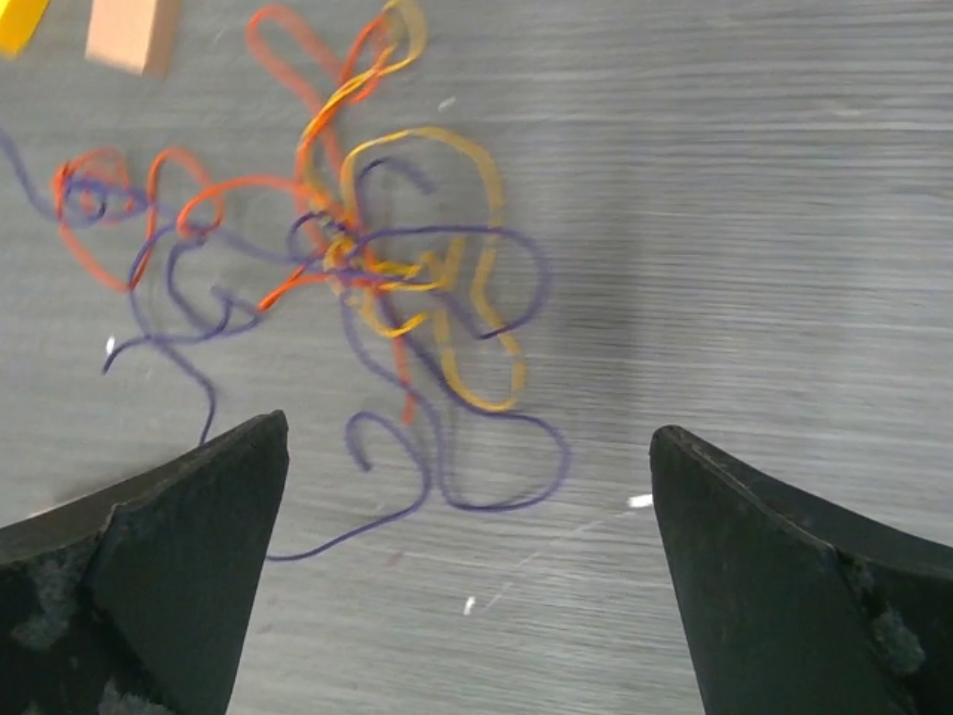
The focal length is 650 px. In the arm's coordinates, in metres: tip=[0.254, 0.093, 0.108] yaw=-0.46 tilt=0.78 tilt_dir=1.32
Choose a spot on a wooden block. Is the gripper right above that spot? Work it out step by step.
Wooden block: at (128, 30)
Where the gripper would land: (520, 374)
Error right in the image ≈ -0.144 m
Error up in the image ≈ 0.128 m
Image right, in the arm's axes = (cos(yaw), sin(yaw)) = (cos(-0.46), sin(-0.46)) = (0.896, -0.444)
Image up, in the arm's axes = (-sin(yaw), cos(yaw)) = (0.444, 0.896)
Move = error right × image right + error up × image up = -0.144 × (0.896, -0.444) + 0.128 × (0.444, 0.896) = (-0.072, 0.179) m
New position = tip + move = (0.254, 0.093) + (-0.072, 0.179) = (0.182, 0.272) m
Distance to move = √((-0.072)² + 0.179²) = 0.193 m
Lined up (within 0.02 m)? 0.193 ≥ 0.02, so no
